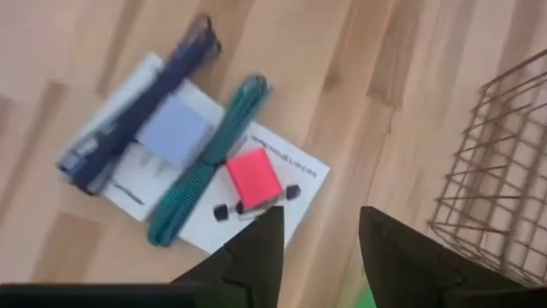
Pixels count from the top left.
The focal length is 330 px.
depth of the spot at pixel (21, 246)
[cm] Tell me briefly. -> Approximately 27.3 cm.
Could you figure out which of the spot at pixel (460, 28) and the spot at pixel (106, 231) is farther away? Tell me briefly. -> Probably the spot at pixel (460, 28).
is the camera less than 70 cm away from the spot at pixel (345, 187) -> yep
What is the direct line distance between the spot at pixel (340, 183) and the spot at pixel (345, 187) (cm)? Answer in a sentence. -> It comes to 0.6 cm.
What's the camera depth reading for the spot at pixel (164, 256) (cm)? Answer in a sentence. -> I'd say 28.5 cm.
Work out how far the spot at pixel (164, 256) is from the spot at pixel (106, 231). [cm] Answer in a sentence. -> My estimate is 5.3 cm.
